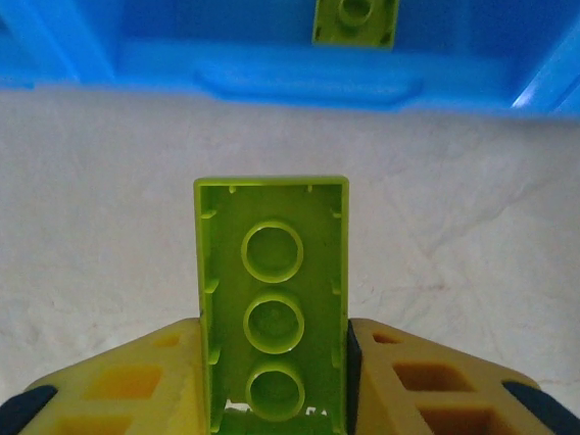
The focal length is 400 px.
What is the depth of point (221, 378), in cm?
8.9
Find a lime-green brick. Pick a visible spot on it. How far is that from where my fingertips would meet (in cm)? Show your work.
Where the fingertips would meet: pixel (277, 342), depth ≈ 9.3 cm
Lime-green brick: pixel (272, 235), depth ≈ 8.5 cm
Forward = object depth - fingertip depth = 8.5 - 9.3 = -0.8 cm
Right of the fingertips ≈ -0.1 cm
Down from the fingertips ≈ -2.6 cm
Straight-line distance = √(forward² + right² + down²) = √((-0.8)² + (-0.1)² + (-2.6)²) = 2.7 cm
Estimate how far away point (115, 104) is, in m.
0.194
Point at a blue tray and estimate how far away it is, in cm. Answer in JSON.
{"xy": [498, 32], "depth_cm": 14.1}
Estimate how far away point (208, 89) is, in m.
0.141
